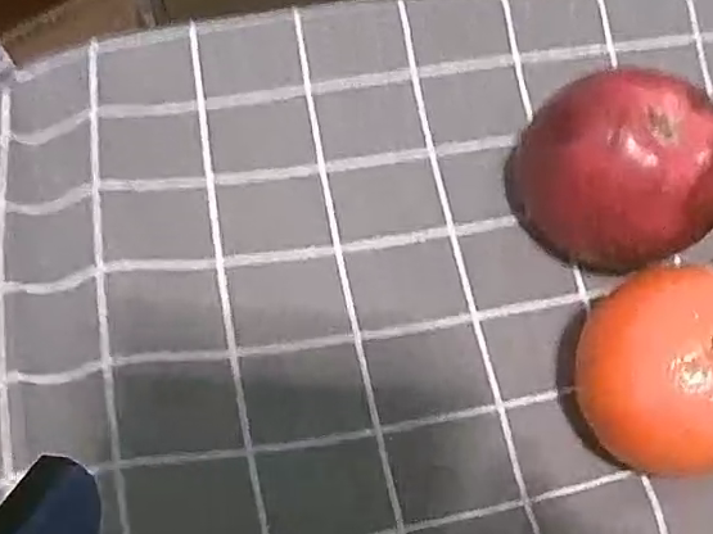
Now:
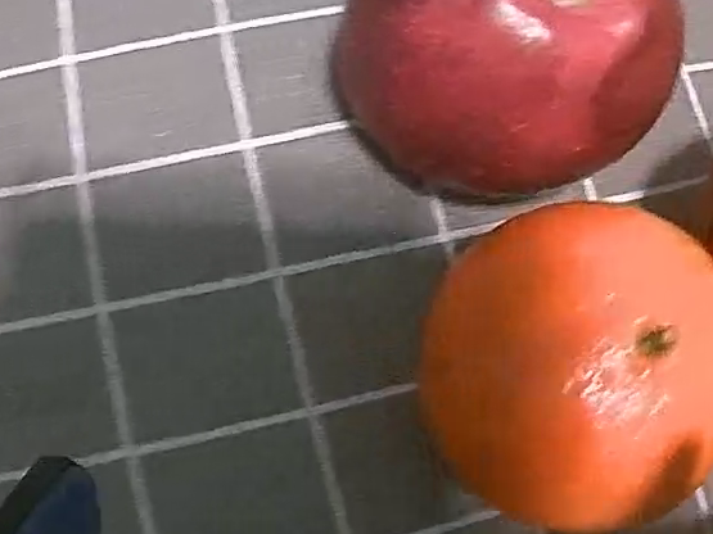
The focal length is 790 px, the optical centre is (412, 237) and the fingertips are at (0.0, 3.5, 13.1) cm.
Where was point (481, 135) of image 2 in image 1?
[612, 227]
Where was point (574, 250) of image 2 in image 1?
[669, 300]
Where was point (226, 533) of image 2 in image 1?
[442, 485]
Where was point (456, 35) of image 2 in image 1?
[598, 164]
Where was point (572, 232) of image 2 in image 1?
[667, 288]
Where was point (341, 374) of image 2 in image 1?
[518, 383]
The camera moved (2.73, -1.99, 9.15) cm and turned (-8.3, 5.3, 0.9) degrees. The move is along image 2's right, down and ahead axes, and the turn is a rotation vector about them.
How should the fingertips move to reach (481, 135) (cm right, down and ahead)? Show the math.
Same point in image 1: (612, 227)
Lens distortion: too large to triangulate
Depth ≈ 15.4 cm
Right of the camera = (x − centre x) × depth / focal length = (481 − 412) × 15.4 / 790 = 1.3 cm
Down from the camera = (y − centre y) × depth / focal length = (135 − 237) × 15.4 / 790 = -2.0 cm
From the fingertips = (right, down, depth) − fingertips = (1.3, -2.0, 15.4) − (0.0, 3.5, 13.1) = (1.3, -5.5, 2.3) cm
Between the fingers? no
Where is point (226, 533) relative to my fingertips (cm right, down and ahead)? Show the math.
Same point in image 1: (442, 485)
Lens distortion: significant, but it mostly cancels in the depth
With the camera's turn undone = (442, 485) rotated by (8.3, -5.3, -0.9) degrees = (372, 364)
Disparity in y = 364 − 533 = -169 px
Pixels from centre = 364 − 237 = 127 px
Depth = (focal length × move down − pixels from centre × move ahead) / disparity = (790 × (-1.99) − 127 × 9.15) / (-169) = (-1572.1 − 1162.05) / (-169) = -2734.15 / (-169) = 16.2 cm
Right of the camera ≈ -4.1 cm
Down from the camera ≈ 6.5 cm
From the fingertips = (right, down, depth) − fingertips = (-4.1, 6.5, 16.2) − (0.0, 3.5, 13.1) = (-4.1, 3.0, 3.1) cm
Between the fingers? no
